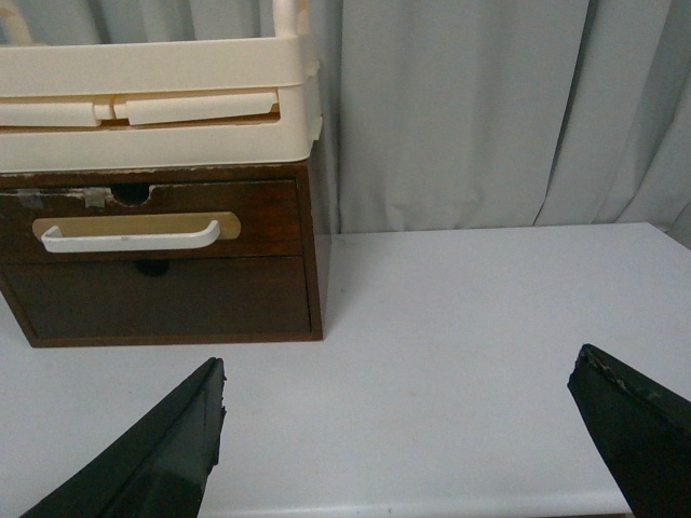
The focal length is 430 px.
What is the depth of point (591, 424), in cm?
9.5
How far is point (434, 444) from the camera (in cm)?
38.4
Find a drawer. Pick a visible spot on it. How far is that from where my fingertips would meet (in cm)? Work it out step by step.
Where the fingertips would meet: pixel (380, 360), depth ≈ 10.0 cm
Drawer: pixel (143, 301), depth ≈ 47.2 cm
Forward = object depth − fingertip depth = 47.2 − 10.0 = 37.2 cm
Right of the fingertips ≈ -23.2 cm
Down from the fingertips ≈ 1.9 cm
Total distance = √(forward² + right² + down²) = √(37.2² + (-23.2)² + 1.9²) = 43.9 cm
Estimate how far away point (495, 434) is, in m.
0.391
